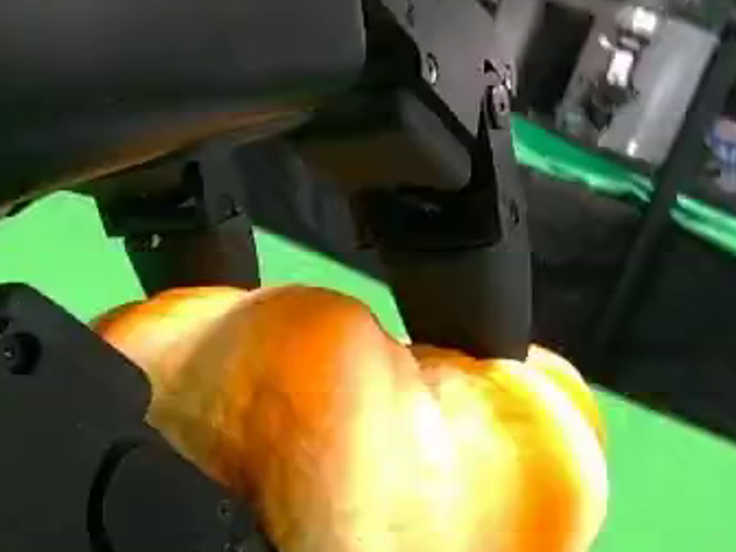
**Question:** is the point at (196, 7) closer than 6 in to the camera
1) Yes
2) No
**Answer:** 1

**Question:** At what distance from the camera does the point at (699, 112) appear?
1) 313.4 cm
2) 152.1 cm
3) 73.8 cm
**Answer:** 3

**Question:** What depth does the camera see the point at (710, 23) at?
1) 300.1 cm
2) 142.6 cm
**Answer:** 2

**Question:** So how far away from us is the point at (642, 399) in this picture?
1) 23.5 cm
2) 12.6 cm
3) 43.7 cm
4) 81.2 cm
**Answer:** 4

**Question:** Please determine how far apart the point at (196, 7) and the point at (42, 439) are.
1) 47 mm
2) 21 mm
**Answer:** 1

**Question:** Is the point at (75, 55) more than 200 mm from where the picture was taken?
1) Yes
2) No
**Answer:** 2

